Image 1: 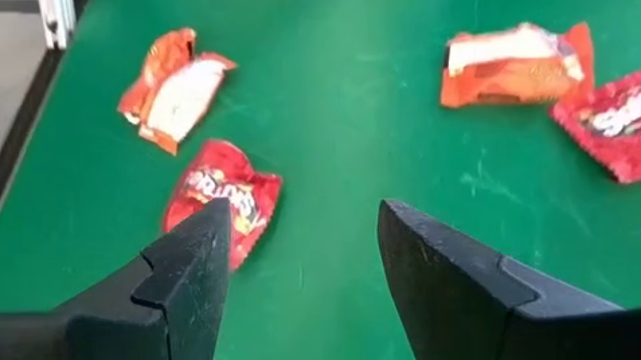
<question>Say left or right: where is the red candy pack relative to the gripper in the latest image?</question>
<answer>Right.</answer>
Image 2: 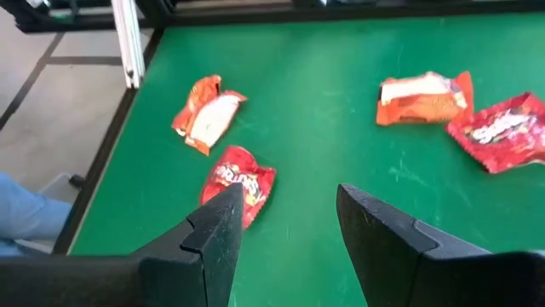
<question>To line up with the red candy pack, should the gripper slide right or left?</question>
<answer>Right.</answer>
